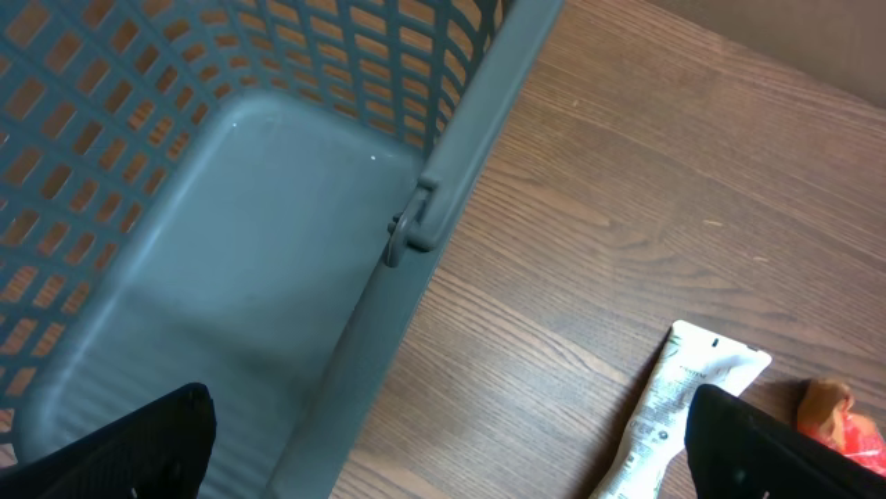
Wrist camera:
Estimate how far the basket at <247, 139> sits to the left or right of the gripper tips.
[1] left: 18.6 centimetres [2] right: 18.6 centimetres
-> [1] left: 18.6 centimetres
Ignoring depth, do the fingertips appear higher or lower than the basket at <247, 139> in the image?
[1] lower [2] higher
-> [1] lower
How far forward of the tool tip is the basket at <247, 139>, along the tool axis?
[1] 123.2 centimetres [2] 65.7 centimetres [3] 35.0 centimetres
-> [3] 35.0 centimetres
